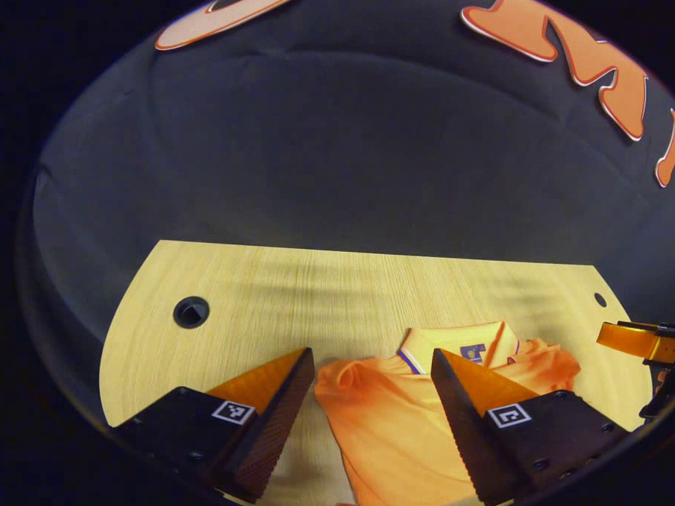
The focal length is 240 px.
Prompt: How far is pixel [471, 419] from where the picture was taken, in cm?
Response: 6.1 centimetres

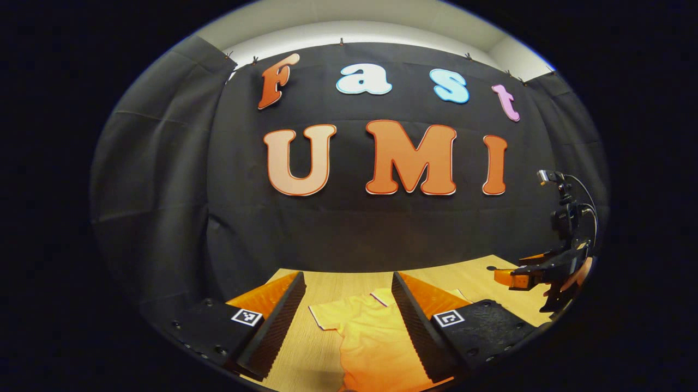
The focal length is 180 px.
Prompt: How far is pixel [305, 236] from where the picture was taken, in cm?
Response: 72.3 centimetres

